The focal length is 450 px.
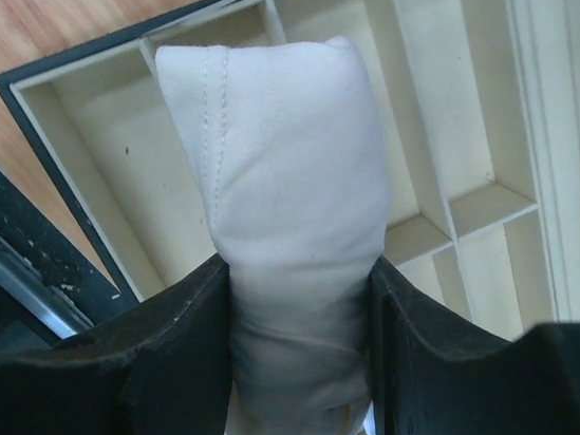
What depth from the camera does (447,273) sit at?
0.976 ft

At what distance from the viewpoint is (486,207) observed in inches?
11.21

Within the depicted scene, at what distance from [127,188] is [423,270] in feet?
0.65

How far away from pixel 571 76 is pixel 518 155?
0.172 ft

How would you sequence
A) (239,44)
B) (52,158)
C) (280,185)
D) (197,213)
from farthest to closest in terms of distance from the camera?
(197,213) → (239,44) → (52,158) → (280,185)

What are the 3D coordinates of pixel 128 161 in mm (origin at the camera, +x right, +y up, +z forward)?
(-90, 32, 259)

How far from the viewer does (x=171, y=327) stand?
8.6 centimetres

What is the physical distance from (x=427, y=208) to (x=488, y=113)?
0.237 ft

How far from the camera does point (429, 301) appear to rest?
0.10 metres

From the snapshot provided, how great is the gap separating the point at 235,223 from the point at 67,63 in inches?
5.32

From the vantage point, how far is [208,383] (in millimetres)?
109

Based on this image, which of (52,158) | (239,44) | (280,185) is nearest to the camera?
(280,185)

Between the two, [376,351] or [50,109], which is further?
[50,109]

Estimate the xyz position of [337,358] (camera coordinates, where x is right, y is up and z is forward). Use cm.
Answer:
(1.3, -3.7, 12.1)

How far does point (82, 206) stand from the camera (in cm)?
22.0

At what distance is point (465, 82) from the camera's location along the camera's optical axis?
277 mm

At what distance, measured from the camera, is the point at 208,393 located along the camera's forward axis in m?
0.11

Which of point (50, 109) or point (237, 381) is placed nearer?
point (237, 381)

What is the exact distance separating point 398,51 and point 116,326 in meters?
0.20

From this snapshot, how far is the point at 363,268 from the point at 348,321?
1.5 cm

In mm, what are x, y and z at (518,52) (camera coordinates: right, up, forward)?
(122, 88, 231)

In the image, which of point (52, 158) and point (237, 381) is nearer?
point (237, 381)

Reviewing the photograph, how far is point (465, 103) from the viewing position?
11.11 inches
